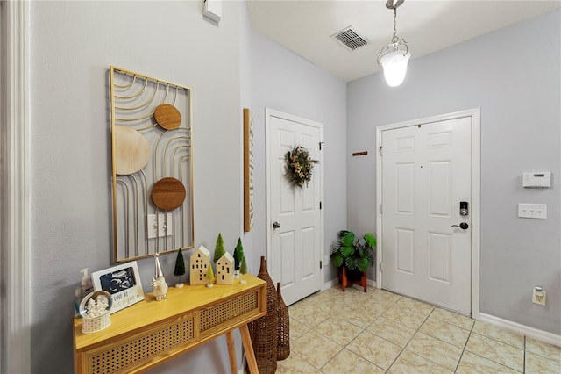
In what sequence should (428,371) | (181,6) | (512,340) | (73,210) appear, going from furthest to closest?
(512,340) > (428,371) > (181,6) > (73,210)

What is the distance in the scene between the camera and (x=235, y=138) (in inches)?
60.5

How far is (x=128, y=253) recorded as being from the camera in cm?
114

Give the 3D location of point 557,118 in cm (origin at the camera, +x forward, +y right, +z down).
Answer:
(197, 224, -56)

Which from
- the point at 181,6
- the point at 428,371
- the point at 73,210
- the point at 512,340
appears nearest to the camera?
the point at 73,210

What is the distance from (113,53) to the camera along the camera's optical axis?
1108mm

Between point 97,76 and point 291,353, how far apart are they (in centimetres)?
216

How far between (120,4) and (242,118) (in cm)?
81

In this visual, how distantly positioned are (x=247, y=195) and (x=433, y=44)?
2453mm

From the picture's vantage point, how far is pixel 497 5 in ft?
6.37

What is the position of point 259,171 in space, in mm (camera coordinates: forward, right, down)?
(2328, -206, -147)

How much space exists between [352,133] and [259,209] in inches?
68.5

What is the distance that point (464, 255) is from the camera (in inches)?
96.3

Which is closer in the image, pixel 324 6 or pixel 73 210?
pixel 73 210

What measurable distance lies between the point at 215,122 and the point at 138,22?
0.57 m

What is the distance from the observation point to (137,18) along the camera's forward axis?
1.17m

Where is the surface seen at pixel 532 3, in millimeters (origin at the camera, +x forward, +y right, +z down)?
(1907, 1978, -1441)

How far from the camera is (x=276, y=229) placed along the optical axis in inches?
98.3

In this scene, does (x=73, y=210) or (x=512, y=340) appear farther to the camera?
(x=512, y=340)

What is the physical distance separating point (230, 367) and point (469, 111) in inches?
116

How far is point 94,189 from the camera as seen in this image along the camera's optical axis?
1.06 metres

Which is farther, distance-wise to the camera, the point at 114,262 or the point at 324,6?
the point at 324,6

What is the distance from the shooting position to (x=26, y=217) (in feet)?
2.96
